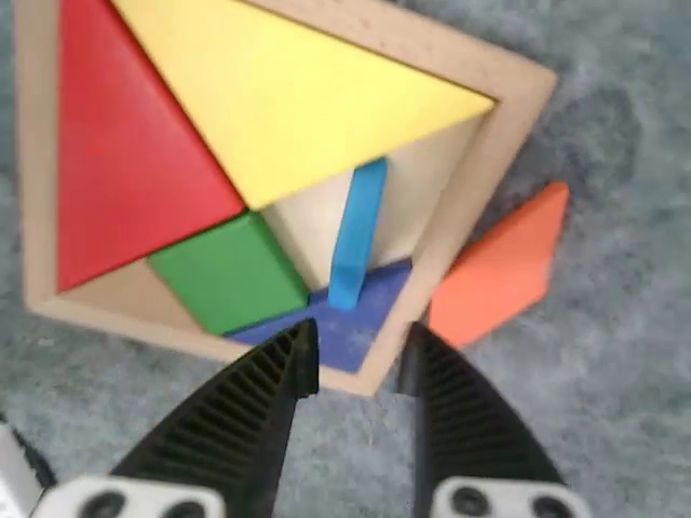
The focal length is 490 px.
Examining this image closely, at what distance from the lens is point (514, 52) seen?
120mm

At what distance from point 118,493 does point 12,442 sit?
0.589ft

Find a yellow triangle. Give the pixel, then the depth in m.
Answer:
[293,103], 0.119 m

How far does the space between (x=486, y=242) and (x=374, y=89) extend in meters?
0.058

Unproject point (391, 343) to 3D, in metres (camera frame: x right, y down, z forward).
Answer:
(0.012, 0.029, 0.165)

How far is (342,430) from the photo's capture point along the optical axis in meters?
0.202

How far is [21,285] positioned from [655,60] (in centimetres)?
19.9

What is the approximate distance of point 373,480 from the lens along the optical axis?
0.221 m

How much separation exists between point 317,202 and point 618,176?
0.085 metres

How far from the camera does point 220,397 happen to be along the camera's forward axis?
96 mm

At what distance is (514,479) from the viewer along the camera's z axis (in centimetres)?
7.9

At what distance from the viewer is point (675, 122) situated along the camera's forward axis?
129mm

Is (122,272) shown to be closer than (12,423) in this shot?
Yes

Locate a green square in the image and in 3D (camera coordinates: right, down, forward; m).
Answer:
(228, 271), at (-0.039, 0.004, 0.147)

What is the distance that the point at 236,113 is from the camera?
0.395 ft

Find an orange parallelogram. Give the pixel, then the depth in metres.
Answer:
(502,264), 0.147 metres

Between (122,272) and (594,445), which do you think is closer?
(122,272)

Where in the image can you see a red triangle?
(124, 174)

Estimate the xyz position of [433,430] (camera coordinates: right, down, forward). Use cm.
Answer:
(1.4, 3.2, 9.0)

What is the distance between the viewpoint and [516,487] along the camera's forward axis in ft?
0.251

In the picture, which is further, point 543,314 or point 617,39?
point 543,314

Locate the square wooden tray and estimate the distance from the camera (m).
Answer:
(507, 120), 0.122 m
